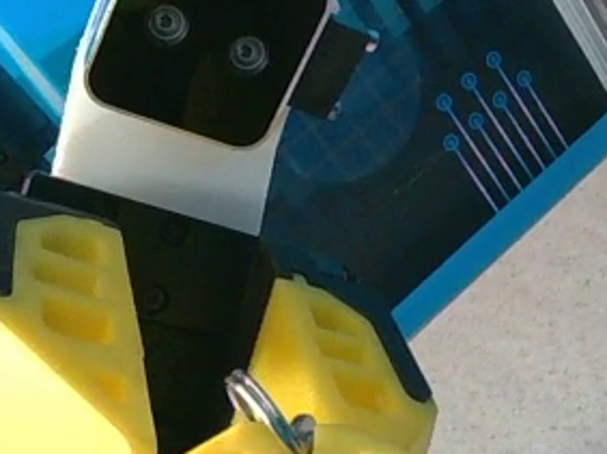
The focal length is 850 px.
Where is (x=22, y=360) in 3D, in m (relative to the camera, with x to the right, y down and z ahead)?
(-0.037, 0.018, 0.112)

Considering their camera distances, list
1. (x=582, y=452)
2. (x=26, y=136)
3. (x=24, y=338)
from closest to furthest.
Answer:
(x=24, y=338) → (x=26, y=136) → (x=582, y=452)

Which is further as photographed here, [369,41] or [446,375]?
[446,375]

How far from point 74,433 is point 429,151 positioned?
79.0 centimetres

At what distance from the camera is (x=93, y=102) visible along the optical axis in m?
0.172

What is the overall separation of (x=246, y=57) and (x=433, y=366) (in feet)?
1.999

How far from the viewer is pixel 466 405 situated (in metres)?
0.685

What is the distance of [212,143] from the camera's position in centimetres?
18.2

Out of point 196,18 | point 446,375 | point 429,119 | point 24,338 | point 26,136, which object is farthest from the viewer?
point 429,119

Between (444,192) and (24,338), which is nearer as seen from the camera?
(24,338)

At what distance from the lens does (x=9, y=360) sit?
11.3 cm

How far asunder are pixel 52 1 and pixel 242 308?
61.1 centimetres

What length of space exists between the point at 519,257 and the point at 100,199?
67.3 cm

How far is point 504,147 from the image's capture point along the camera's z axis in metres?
0.908

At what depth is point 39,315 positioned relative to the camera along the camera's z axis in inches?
4.76

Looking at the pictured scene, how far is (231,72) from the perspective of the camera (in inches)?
6.88

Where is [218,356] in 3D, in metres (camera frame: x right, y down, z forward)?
(-0.019, 0.028, 0.186)

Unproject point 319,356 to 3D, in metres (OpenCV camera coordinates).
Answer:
(0.003, 0.022, 0.146)

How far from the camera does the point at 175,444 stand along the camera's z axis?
0.184m

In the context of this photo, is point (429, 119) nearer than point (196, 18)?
No

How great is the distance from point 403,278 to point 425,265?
0.092 feet

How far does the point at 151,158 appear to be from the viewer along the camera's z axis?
18.1 cm
